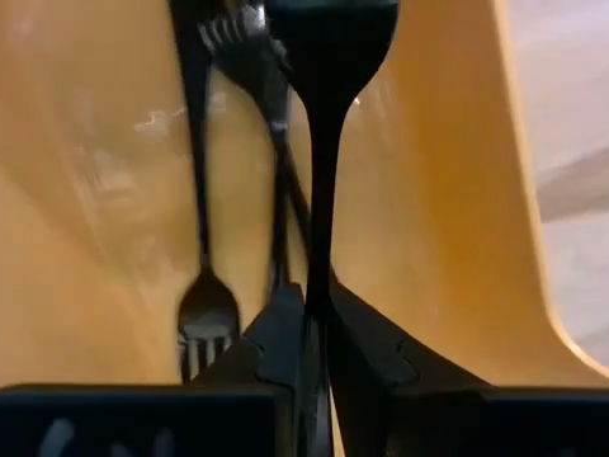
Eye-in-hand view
Give me the range from the camera to the dark spoon at column 330, row 51.
Answer: approx. 7.8 cm
Which object has the greater depth, pixel column 379, row 239 or pixel column 149, row 152?
Answer: pixel column 379, row 239
What's the range from the camera to pixel column 147, row 137?
Answer: approx. 13.5 cm
What distance separates pixel column 60, row 71 from the camera?
Answer: approx. 12.4 cm
Which has more distance from the camera: pixel column 560, row 133 or pixel column 132, row 152?
Answer: pixel column 560, row 133
How far is pixel column 61, row 45 from where the picture was taken?
Answer: approx. 12.3 cm
If I drew a straight line from the dark spoon at column 330, row 51 to pixel column 147, row 137, how long would it be?
Answer: approx. 8.1 cm
